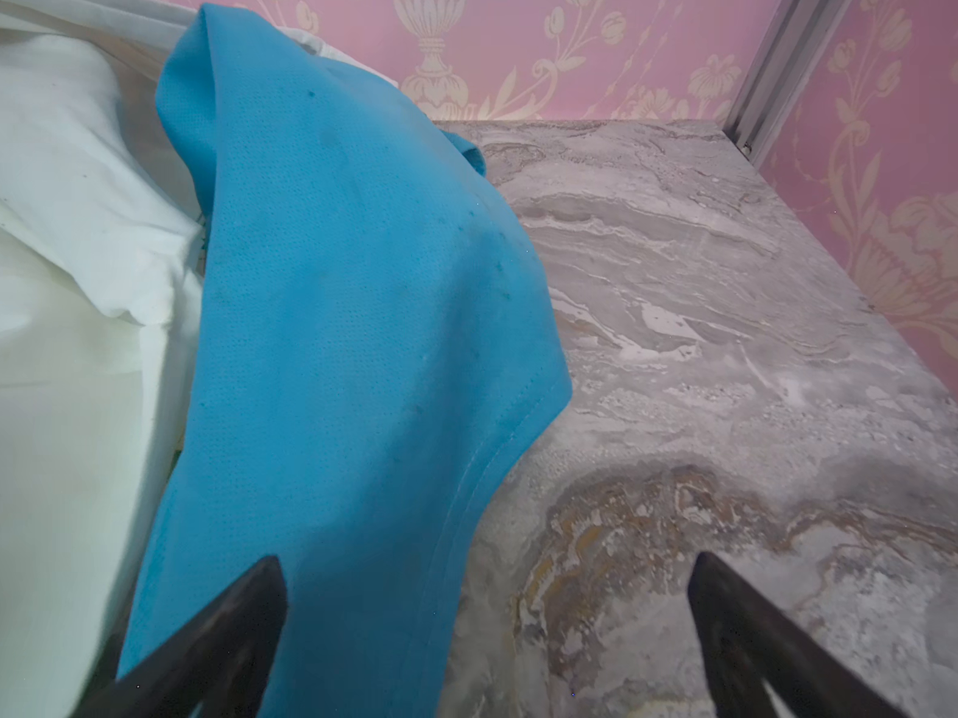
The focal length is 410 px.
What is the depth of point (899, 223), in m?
0.30
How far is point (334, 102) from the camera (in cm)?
15.1
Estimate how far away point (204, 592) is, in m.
0.10
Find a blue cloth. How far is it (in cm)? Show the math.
Pixel: (380, 384)
Endpoints: (198, 358), (570, 382)
Span in pixels = sqrt((570 - 198)**2 + (382 - 358)**2) = 373 px
True span ~ 12.4 cm
Distance from the camera = focal length * true span / span in pixels = 410 * 12.4 / 373 = 13.6 cm
